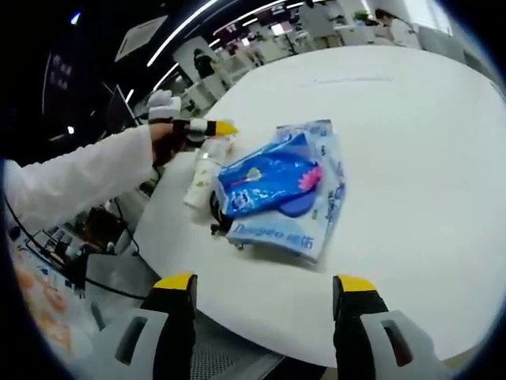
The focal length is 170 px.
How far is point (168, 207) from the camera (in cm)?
39.5
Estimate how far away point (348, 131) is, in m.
0.240
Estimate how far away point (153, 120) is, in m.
0.250
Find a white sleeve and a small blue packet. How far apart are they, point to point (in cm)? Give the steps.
White sleeve: at (120, 158), depth ≈ 19.3 cm
Small blue packet: at (277, 174), depth ≈ 21.3 cm
Gap in the image plane ≈ 24.8 cm
Depth gap = 21.3 − 19.3 = 2.0 cm
Total distance = √(gap in the image plane² + depth gap²) = √(24.8² + 2.0²) = 24.9 cm
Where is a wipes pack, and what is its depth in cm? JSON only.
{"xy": [303, 233], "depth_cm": 16.9}
